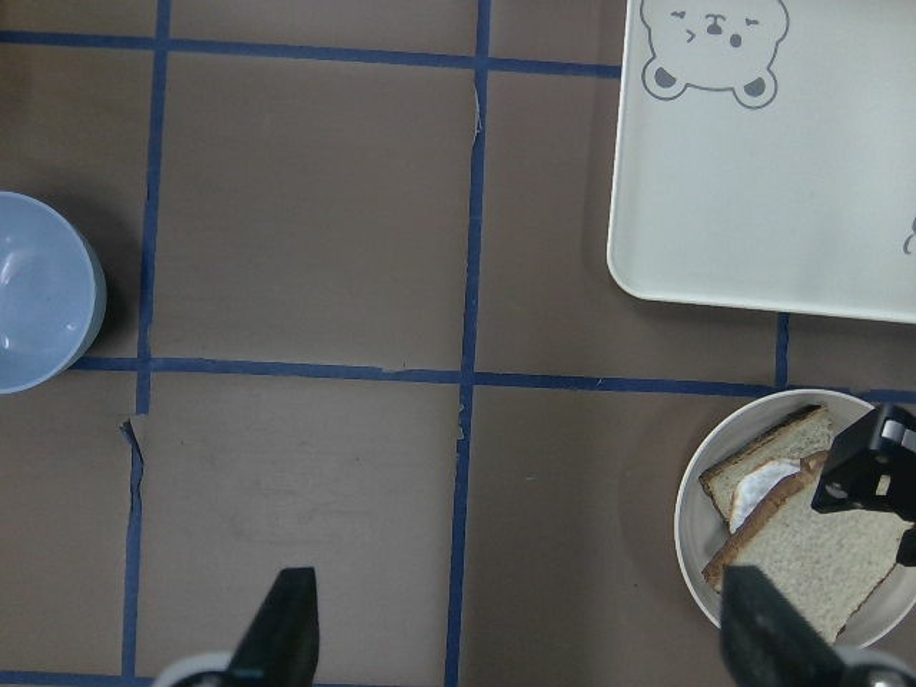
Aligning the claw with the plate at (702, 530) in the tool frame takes 16.6 cm right and 11.9 cm down.
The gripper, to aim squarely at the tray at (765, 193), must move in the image up.
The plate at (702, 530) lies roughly 38.9 cm from the fingertips.
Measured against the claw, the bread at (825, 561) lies right.
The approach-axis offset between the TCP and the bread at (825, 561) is 29.4 cm.
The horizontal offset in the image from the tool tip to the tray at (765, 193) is 21.6 cm right.
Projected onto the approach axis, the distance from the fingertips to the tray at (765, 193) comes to 36.5 cm.
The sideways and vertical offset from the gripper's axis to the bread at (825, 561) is 24.0 cm right and 12.8 cm down.
